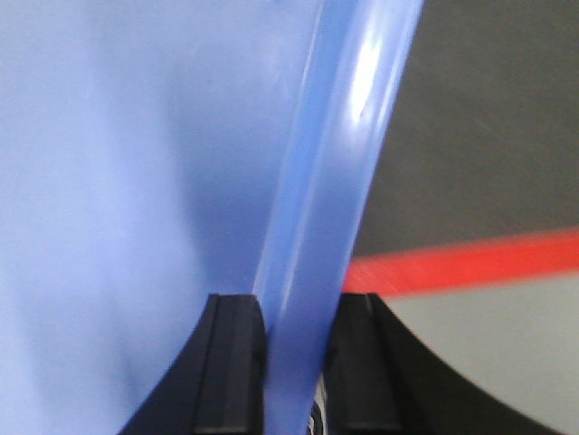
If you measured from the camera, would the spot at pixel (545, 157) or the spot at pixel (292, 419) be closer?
Of the spot at pixel (545, 157) and the spot at pixel (292, 419), the camera is closer to the spot at pixel (292, 419).
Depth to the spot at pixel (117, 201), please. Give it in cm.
In this image, the depth of the spot at pixel (117, 201) is roughly 18.2 centimeters.
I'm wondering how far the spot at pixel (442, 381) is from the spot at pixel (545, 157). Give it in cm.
Measured point to point, the spot at pixel (545, 157) and the spot at pixel (442, 381) are 28.1 centimeters apart.
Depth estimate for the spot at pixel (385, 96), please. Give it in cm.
From the lens, the spot at pixel (385, 96) is about 11.2 centimeters away.
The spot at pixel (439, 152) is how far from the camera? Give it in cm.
The camera sees the spot at pixel (439, 152) at a depth of 30.7 centimeters.
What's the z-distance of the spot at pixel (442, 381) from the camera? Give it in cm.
In this image, the depth of the spot at pixel (442, 381) is roughly 7.4 centimeters.
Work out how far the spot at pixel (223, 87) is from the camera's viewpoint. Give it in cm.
The distance between the camera and the spot at pixel (223, 87) comes out to 17.7 centimeters.
